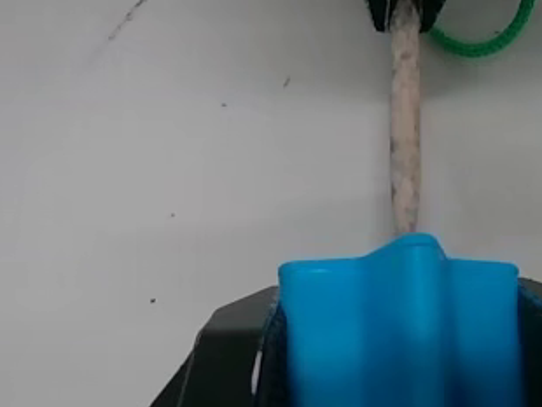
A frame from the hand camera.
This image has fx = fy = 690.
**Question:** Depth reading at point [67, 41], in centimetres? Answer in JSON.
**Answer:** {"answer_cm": 13.5}

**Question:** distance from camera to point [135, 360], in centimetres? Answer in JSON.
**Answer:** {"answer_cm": 10.8}

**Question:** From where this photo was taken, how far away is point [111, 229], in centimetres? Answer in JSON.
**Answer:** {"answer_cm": 11.7}

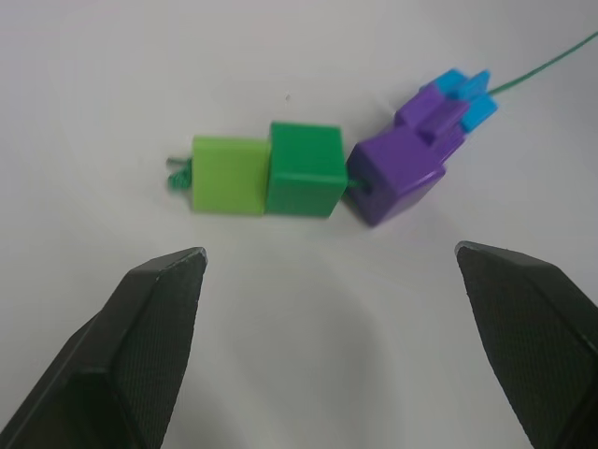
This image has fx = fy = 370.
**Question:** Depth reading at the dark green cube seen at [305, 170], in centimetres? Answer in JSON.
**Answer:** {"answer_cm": 14.5}

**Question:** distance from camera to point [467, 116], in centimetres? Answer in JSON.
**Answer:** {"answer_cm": 18.6}

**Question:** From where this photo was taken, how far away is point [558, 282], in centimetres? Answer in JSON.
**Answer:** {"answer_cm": 7.0}

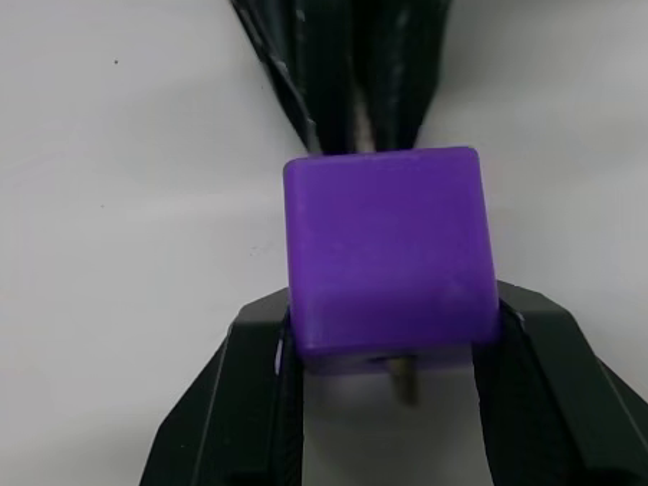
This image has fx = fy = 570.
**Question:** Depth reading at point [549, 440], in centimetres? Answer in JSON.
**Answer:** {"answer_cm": 6.2}

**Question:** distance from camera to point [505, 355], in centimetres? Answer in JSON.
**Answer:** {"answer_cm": 7.5}

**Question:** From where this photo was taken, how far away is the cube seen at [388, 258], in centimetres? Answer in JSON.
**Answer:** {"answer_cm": 7.7}

